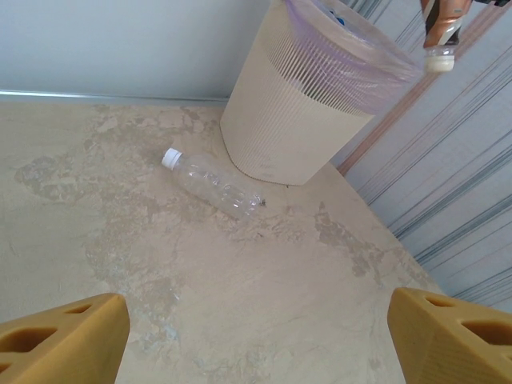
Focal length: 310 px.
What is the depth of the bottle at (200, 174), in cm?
51.2
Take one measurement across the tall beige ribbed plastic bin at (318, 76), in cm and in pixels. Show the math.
Real size ≈ 38.1 cm
Edges: (228, 150), (364, 20)
Apparent size = √((364 - 228)² + (150 - 20)²) = 188 px
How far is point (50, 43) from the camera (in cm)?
51.6
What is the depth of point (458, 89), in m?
0.655
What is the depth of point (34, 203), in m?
0.371
